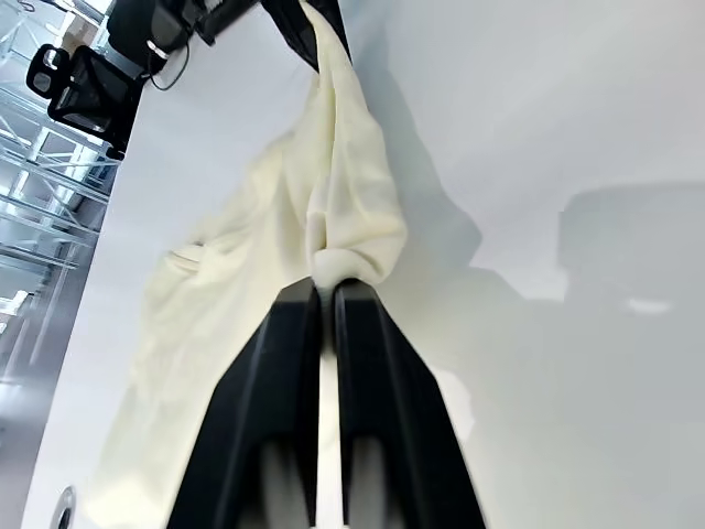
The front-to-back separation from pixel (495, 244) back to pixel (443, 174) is 3.5 centimeters.
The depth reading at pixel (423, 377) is 6.3 centimeters.
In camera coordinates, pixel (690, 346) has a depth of 9.3 centimeters.
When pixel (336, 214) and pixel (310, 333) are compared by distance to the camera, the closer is pixel (310, 333).
